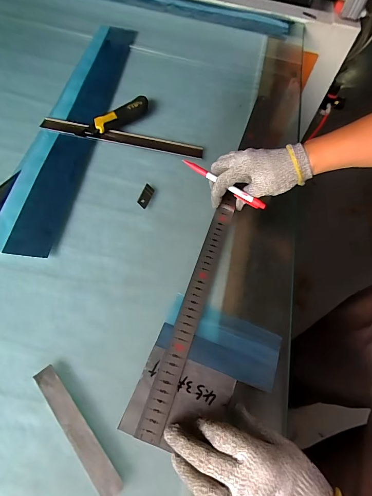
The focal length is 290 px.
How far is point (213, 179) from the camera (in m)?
0.444
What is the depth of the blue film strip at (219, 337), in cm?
36.1
